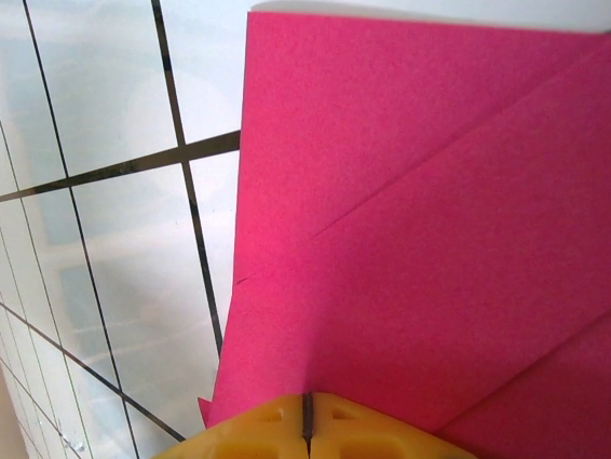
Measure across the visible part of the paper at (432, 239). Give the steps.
True size ≈ 6.2 cm
Edge pixels: (427, 429), (439, 24)
Size in pixels = √((439 - 427)² + (429 - 24)²) = 405 px
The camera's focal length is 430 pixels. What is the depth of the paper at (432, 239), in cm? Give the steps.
Depth = focal length · true size / size in pixels = 430 · 6.2 / 405 = 6.6 cm
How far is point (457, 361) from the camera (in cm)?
6.6
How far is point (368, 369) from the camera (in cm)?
8.0
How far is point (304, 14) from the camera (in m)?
0.07
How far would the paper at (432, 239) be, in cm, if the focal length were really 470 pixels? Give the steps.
Depth = focal length · true size / size in pixels = 470 · 6.2 / 405 = 7.2 cm
